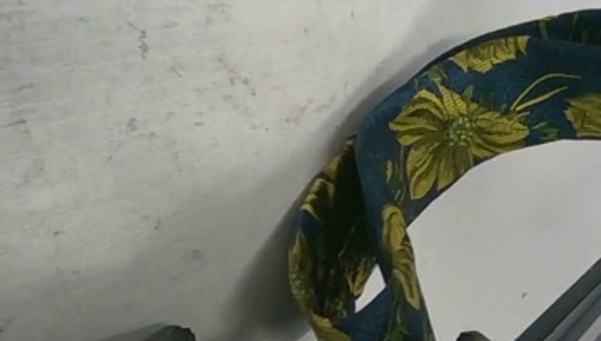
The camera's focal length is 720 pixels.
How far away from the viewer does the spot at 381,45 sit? 7.9 in
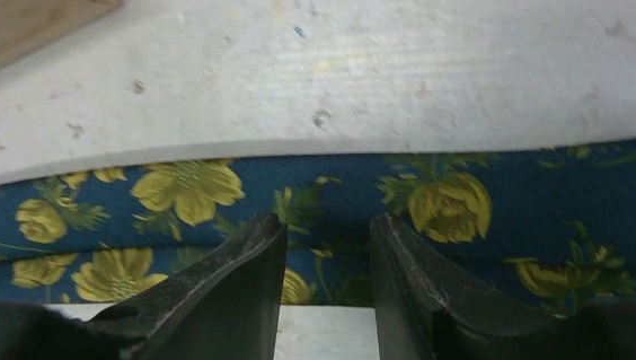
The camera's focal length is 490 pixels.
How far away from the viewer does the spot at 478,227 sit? 5.9 in
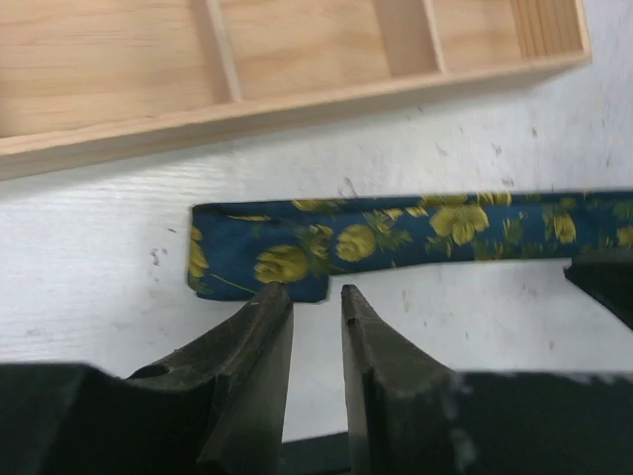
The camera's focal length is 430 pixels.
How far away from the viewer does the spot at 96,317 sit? 8.5 in
